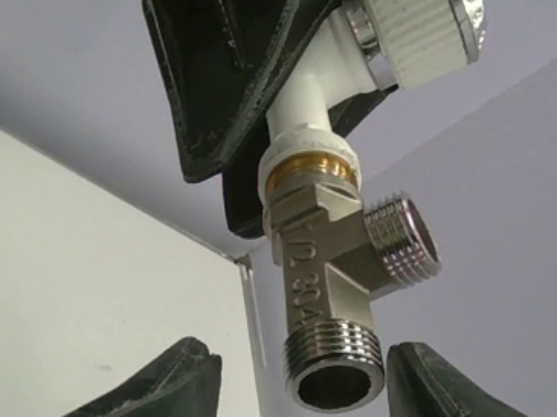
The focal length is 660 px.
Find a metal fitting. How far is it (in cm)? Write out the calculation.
Pixel: (351, 252)
Edges: (286, 286), (439, 266)
Apparent span = sqrt((439 - 286)**2 + (286 - 266)**2) = 154 px
True span ~ 3.4 cm
Depth = focal length * true span / apparent span = 660 * 3.4 / 154 = 14.6 cm
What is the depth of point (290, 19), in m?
0.191
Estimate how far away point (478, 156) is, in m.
0.899
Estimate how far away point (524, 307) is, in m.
0.776
